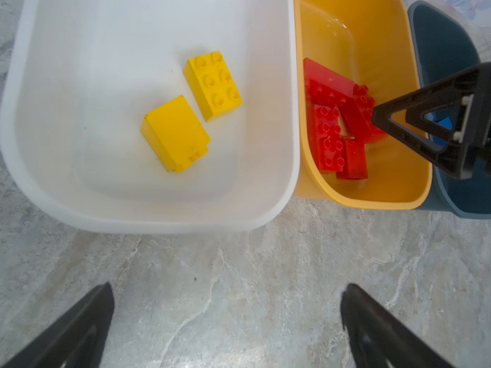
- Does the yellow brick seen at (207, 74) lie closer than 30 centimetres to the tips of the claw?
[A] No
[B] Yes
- B
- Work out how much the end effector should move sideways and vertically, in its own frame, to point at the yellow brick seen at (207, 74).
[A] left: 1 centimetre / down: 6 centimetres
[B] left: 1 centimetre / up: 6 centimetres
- B
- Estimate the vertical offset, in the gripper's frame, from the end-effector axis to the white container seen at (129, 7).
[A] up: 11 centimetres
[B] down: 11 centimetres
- A
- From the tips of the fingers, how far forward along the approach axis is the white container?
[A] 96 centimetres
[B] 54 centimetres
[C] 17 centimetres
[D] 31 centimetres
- C
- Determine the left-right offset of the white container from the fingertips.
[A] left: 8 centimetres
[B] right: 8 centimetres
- A
